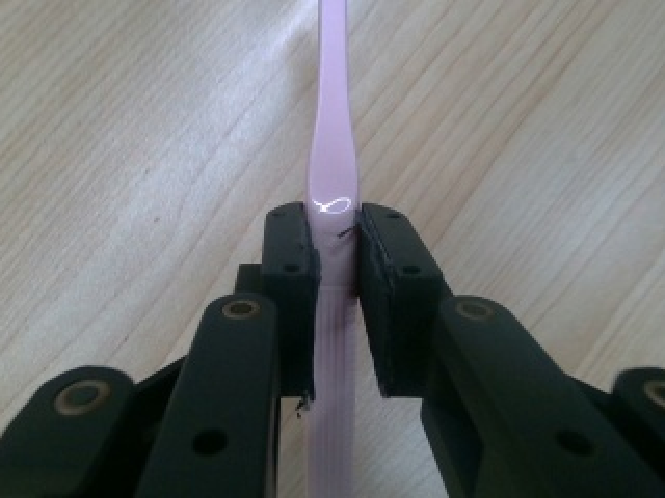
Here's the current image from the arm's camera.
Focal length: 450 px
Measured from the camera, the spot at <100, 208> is 0.139 m away.
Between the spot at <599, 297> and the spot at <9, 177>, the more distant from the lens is the spot at <599, 297>.
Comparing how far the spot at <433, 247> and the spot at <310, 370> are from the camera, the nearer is the spot at <310, 370>.
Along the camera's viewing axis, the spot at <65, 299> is 0.139 m out.
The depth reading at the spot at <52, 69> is 0.136 m.
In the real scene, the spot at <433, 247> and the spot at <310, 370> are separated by 0.081 m, point to point.
